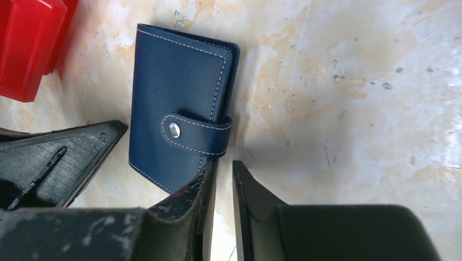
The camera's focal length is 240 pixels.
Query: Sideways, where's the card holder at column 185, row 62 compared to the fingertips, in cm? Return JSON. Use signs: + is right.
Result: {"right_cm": -2.2}
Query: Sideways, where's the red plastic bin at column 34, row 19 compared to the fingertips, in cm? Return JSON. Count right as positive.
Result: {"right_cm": -13.8}
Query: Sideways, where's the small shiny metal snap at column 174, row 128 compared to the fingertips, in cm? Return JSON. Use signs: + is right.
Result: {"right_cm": -3.0}
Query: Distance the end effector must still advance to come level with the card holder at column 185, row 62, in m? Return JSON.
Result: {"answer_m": 0.036}
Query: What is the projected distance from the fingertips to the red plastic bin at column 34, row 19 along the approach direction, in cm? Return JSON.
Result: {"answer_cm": 9.1}
